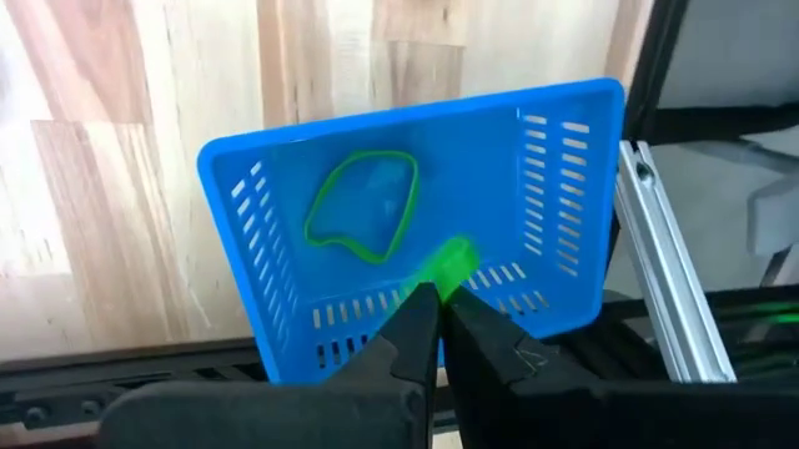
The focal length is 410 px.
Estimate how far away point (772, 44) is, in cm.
22.6
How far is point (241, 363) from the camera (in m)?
0.199
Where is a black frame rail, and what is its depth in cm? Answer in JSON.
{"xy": [714, 124], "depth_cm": 23.9}
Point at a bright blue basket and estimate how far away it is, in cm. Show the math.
Position in the image: (250, 250)
Edges: (231, 265), (612, 202)
Size in the image = √((612 − 231)² + (265 − 202)²) = 386 px
Actual size ≈ 15.2 cm
Depth = focal length × actual size / size in the image = 410 × 15.2 / 386 = 16.1 cm
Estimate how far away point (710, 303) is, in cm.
29.8
